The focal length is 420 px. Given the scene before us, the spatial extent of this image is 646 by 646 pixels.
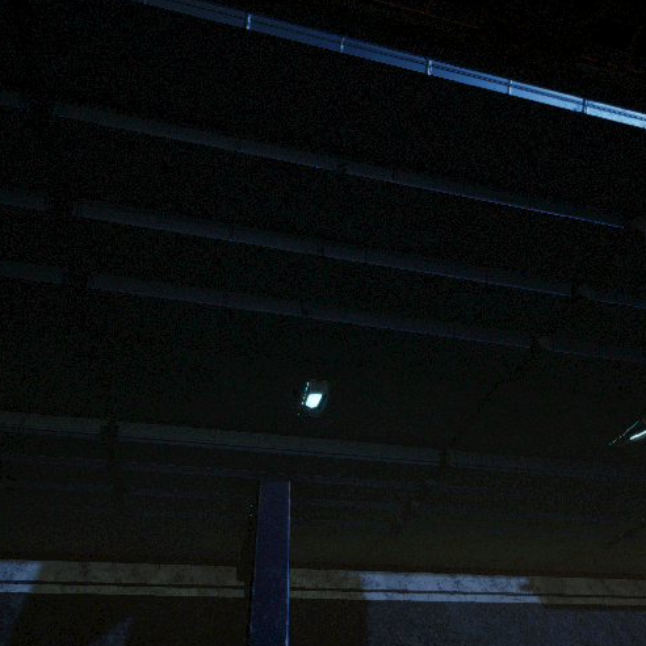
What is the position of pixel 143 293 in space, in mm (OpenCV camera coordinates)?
(-2106, -337, 4925)

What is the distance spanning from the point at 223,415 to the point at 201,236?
137 inches

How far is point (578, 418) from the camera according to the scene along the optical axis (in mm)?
7393

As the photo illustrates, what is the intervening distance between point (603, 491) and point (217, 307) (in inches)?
354

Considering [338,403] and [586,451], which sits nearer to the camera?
[338,403]

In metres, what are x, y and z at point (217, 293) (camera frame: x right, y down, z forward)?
(-1.29, -0.35, 5.10)

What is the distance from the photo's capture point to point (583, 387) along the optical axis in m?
6.48

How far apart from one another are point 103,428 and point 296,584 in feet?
24.0

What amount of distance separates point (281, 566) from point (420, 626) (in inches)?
262

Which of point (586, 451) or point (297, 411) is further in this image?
point (586, 451)

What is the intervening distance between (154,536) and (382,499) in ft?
18.5

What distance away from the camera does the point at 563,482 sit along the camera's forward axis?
8537 mm

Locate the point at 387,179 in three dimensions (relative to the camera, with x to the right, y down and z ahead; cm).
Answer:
(64, -140, 414)

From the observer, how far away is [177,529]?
9265 mm

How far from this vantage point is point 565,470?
835cm

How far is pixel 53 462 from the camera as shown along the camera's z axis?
7.27 metres

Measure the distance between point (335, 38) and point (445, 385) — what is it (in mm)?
4936

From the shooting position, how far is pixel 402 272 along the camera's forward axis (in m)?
4.88

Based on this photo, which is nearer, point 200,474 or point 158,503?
point 200,474

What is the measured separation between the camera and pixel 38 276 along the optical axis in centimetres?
473

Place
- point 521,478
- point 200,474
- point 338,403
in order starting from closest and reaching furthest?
point 338,403 < point 200,474 < point 521,478

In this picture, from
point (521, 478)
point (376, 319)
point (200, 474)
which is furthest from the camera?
point (521, 478)

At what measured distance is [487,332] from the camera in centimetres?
572
